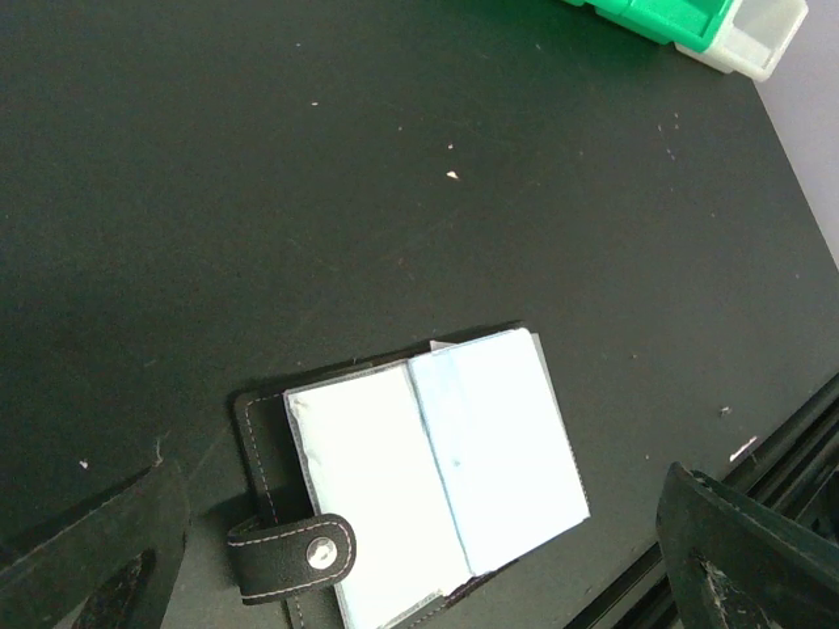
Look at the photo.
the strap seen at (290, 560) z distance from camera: 6 inches
